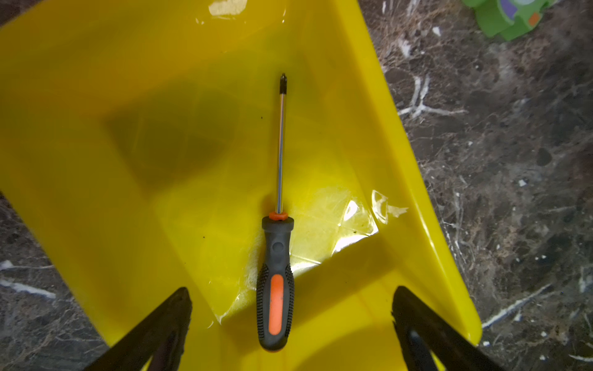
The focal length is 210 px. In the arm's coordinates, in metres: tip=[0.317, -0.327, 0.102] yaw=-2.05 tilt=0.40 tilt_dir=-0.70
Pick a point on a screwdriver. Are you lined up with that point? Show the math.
Screwdriver: pixel (276, 257)
Where the gripper would land: (282, 251)
Error right in the image ~ -0.004 m
Error up in the image ~ -0.003 m
Image right, in the arm's axes = (cos(yaw), sin(yaw)) = (cos(-2.05), sin(-2.05)) = (-0.461, -0.887)
Image up, in the arm's axes = (-sin(yaw), cos(yaw)) = (0.887, -0.461)
Move = error right * image right + error up * image up = -0.004 * (-0.461, -0.887) + (-0.003) * (0.887, -0.461) = (-0.001, 0.005) m
Goal = tip + move = (0.317, -0.327) + (-0.001, 0.005) = (0.316, -0.322) m
Distance to move = sqrt((-0.001)**2 + 0.005**2) = 0.005 m
Lined up (within 0.02 m)? 0.005 < 0.02, so yes
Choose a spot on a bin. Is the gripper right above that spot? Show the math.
Bin: pixel (96, 161)
Where the gripper would land: (282, 251)
Error right in the image ~ -0.119 m
Error up in the image ~ 0.059 m
Image right, in the arm's axes = (cos(yaw), sin(yaw)) = (cos(-2.05), sin(-2.05)) = (-0.461, -0.887)
Image up, in the arm's axes = (-sin(yaw), cos(yaw)) = (0.887, -0.461)
Move = error right * image right + error up * image up = -0.119 * (-0.461, -0.887) + 0.059 * (0.887, -0.461) = (0.107, 0.078) m
Goal = tip + move = (0.317, -0.327) + (0.107, 0.078) = (0.424, -0.249) m
Distance to move = sqrt(0.107**2 + 0.078**2) = 0.132 m
Lined up (within 0.02 m)? 0.132 >= 0.02, so no
